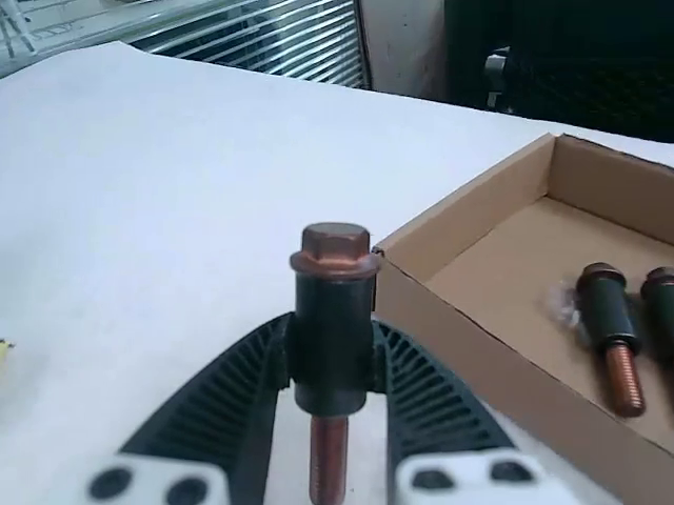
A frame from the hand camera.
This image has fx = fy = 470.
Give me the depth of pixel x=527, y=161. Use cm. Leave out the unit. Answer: 27.0
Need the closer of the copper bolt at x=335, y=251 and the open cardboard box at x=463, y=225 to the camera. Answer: copper bolt
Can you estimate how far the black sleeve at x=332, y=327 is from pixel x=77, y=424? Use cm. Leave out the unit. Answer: 14.7
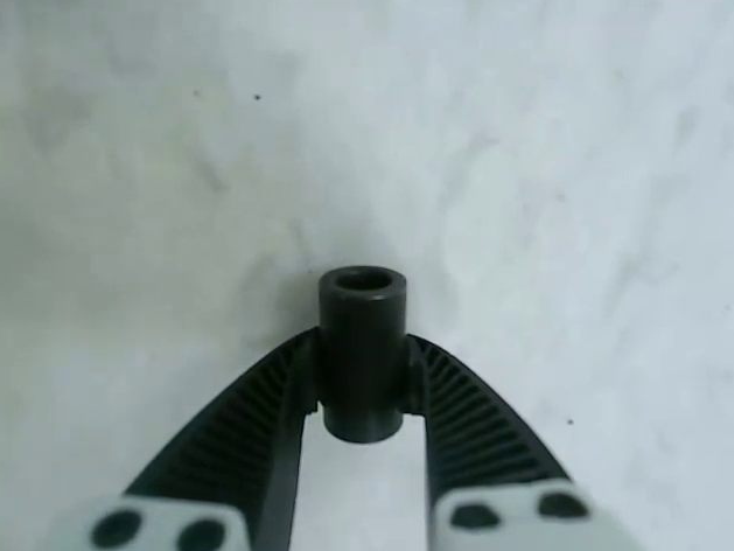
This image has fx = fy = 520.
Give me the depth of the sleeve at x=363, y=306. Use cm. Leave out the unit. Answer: 11.7
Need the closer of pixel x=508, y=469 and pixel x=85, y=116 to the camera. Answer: pixel x=508, y=469
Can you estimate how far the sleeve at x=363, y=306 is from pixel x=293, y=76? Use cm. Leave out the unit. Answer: 5.9
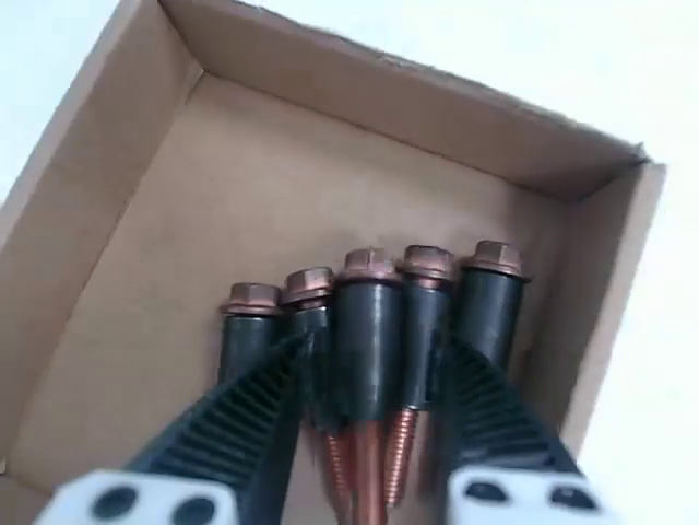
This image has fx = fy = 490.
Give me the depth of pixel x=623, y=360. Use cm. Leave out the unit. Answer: 16.3
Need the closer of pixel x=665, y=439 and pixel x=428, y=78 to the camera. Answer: pixel x=428, y=78
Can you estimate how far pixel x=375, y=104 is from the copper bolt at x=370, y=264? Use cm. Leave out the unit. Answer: 5.3
